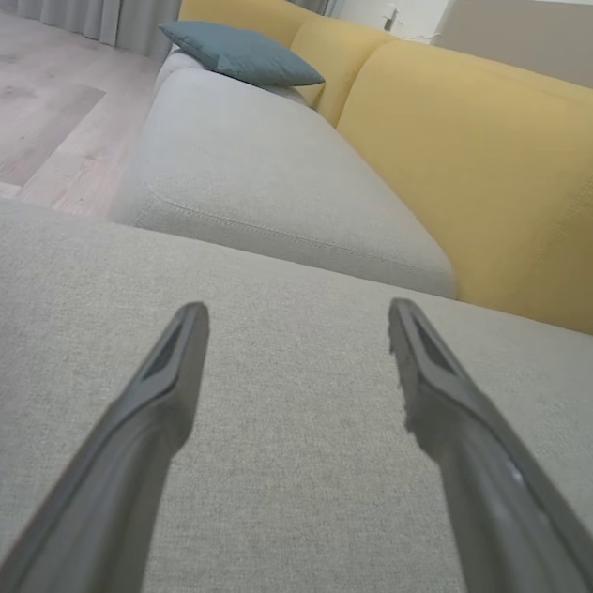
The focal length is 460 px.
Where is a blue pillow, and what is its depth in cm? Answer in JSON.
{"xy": [238, 52], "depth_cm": 159.5}
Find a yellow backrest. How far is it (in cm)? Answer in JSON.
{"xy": [554, 181], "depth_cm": 69.9}
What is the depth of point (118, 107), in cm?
206.7
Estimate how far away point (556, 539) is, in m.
0.054
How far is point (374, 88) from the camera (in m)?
1.431
